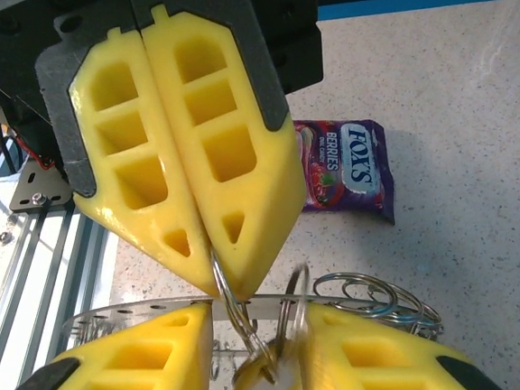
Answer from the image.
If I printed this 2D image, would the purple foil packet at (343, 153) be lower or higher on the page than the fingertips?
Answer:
higher
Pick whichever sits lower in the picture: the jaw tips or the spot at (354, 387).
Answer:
the spot at (354, 387)
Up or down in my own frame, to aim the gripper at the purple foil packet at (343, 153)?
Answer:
down
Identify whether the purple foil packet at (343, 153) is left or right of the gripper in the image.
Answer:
right
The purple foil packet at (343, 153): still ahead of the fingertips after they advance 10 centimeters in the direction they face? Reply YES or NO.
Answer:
YES
